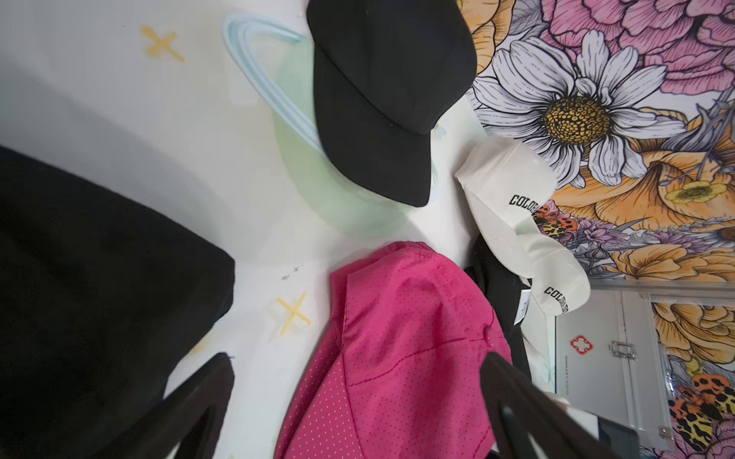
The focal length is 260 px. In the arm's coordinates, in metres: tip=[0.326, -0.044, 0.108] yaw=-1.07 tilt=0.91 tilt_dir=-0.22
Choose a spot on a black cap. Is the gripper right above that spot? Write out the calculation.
Black cap: at (394, 50)
Spot straight below the gripper: (259, 322)
Offset right in the image ≈ 0.108 m
Offset up in the image ≈ 0.235 m
Image right, in the arm's axes = (cos(yaw), sin(yaw)) = (cos(-1.07), sin(-1.07)) = (0.480, -0.877)
Image up, in the arm's axes = (-sin(yaw), cos(yaw)) = (0.877, 0.480)
Move = offset right × image right + offset up × image up = 0.108 × (0.480, -0.877) + 0.235 × (0.877, 0.480) = (0.258, 0.018) m
Target = tip + move = (0.326, -0.044) + (0.258, 0.018) = (0.584, -0.026) m
Length of the move = √(0.258² + 0.018²) = 0.259 m
Lined up (within 0.02 m)? 0.259 ≥ 0.02, so no
